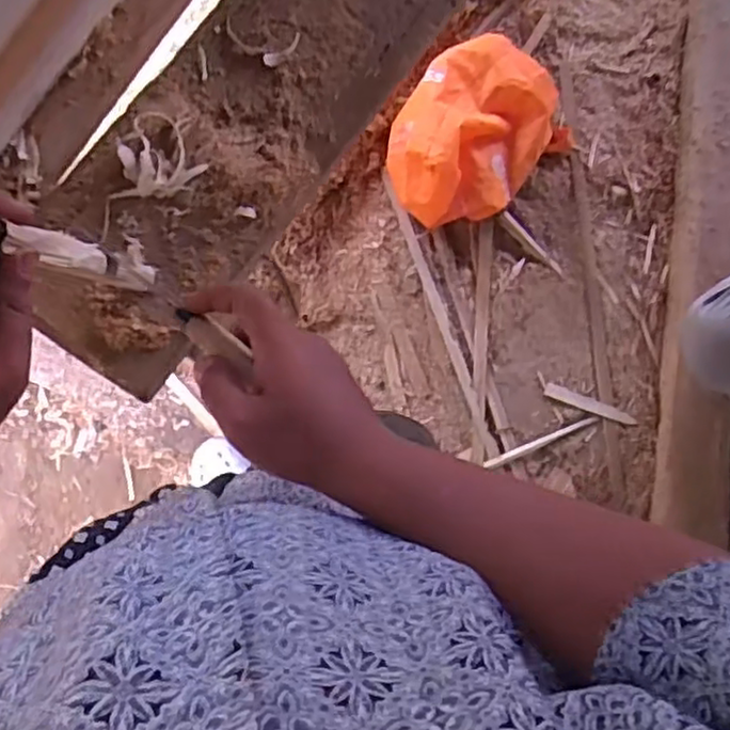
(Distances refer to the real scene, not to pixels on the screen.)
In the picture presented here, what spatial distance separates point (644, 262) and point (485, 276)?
322mm

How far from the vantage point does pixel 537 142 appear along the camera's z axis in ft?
4.617

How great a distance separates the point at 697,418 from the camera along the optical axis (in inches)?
50.10

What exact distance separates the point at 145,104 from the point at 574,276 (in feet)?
3.354

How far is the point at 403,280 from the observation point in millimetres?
1376

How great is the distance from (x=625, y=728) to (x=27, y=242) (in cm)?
33.4

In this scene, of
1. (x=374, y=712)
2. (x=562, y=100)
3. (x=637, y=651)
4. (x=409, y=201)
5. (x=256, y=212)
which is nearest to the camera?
(x=374, y=712)

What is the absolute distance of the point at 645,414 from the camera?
137.3cm

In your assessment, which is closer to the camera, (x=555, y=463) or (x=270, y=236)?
(x=270, y=236)

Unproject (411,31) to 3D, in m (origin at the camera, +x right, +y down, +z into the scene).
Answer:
(0.041, -0.294, 0.660)

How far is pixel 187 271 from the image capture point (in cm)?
57.3

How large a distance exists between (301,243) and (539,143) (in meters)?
0.499

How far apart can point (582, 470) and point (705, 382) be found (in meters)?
0.259

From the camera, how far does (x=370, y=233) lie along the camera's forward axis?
138.0cm

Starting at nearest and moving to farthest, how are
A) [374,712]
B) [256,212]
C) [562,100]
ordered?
[374,712]
[256,212]
[562,100]

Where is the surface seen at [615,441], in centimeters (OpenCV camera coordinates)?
(45.9, 14.0, 137.3)

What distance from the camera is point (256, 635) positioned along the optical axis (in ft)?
0.856

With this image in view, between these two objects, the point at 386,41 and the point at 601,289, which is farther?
the point at 601,289

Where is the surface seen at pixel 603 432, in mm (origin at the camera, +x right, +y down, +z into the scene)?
(435, 123, 1363)

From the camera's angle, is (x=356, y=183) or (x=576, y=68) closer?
(x=356, y=183)

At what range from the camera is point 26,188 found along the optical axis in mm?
592

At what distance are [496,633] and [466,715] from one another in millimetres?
44

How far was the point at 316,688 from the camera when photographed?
0.800 ft
